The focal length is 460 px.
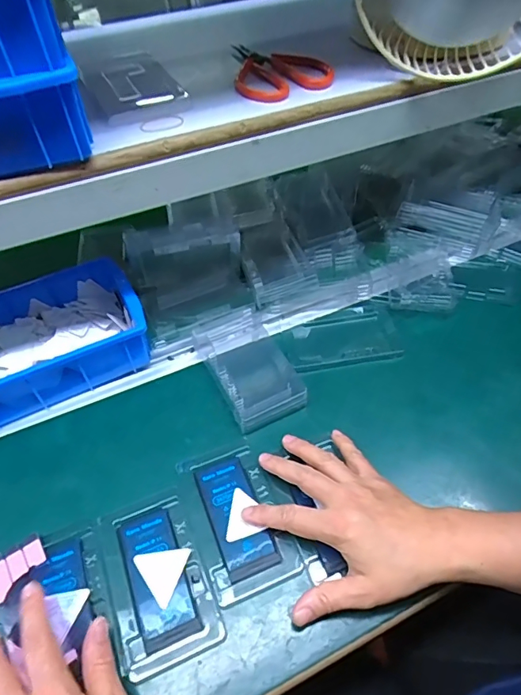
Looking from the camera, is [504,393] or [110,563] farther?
[504,393]

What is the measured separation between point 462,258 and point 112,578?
1.786ft

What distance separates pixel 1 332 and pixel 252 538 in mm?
357

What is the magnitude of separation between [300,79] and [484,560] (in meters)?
0.428

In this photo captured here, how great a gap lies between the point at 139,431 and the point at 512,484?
0.354 m

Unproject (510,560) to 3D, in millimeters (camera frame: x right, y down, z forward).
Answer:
(179, 153, 328)

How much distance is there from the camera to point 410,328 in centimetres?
53.7

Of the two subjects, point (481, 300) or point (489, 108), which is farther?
point (481, 300)

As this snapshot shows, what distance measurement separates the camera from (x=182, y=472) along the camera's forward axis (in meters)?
0.425

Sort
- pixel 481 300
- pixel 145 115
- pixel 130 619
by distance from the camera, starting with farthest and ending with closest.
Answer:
pixel 481 300
pixel 145 115
pixel 130 619

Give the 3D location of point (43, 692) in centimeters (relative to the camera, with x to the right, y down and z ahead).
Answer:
(-13.2, 21.1, 28.0)

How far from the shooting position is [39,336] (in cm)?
50.1

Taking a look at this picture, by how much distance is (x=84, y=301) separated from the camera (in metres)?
0.537

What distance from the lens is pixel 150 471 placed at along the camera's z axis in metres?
0.427

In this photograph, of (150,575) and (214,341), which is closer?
(150,575)

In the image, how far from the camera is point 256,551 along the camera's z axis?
0.381 m

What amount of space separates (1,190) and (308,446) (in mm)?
318

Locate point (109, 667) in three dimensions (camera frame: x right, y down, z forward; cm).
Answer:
(-10.2, 21.8, 31.2)

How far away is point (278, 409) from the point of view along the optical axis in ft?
1.493

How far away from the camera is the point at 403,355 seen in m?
0.503

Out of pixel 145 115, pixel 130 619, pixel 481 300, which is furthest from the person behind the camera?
pixel 481 300

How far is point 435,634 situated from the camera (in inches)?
18.08

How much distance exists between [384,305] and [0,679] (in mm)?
482
